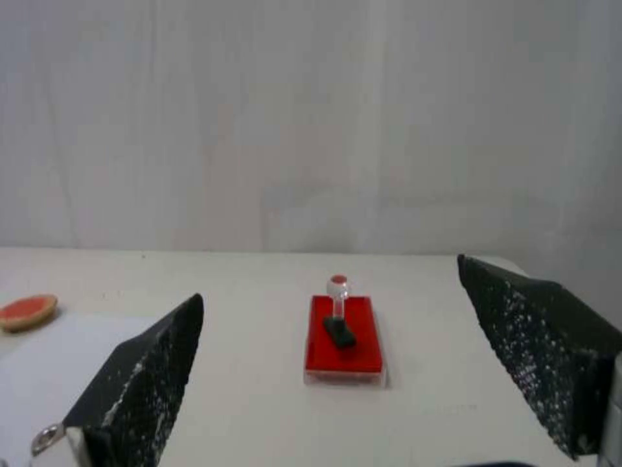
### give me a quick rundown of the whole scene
Two dark gripper fingers reach in from either side over a pale tabletop with a plain whitish wall or panel behind it. Between them sits a red rectangular pad or box with a clear-looking base, and what looks like a knob-handled stamp with a black base on top. Off to the left are a white sheet-like area and a reddish round disc.

### How far away from the viewer does the spot at pixel (92, 246) sit (m)? Just the number.
0.662

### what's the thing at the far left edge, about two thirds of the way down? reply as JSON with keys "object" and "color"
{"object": "flat round disc, exact identity unclear", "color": "reddish with a tan rim"}

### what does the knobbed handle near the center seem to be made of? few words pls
Clear or translucent plastic, by the look of it

### distance camera the stamp at pixel (339, 312)
In m, please. Just the number.
0.395

### Can you measure the spot at pixel (159, 104) to the stamp at pixel (339, 312) (m)? Just the number.
0.448

